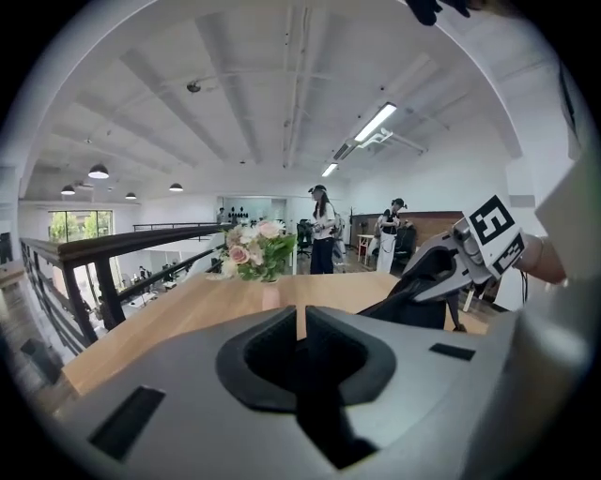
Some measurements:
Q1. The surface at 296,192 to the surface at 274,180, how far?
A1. 100 cm

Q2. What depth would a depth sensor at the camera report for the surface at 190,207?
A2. 477 cm

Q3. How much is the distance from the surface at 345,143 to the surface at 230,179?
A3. 446 cm

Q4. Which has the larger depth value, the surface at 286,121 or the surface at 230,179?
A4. The surface at 230,179

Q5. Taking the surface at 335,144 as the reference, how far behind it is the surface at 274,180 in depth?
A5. 172 cm

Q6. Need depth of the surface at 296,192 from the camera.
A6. 551 cm

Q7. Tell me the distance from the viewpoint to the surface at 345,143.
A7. 273 cm

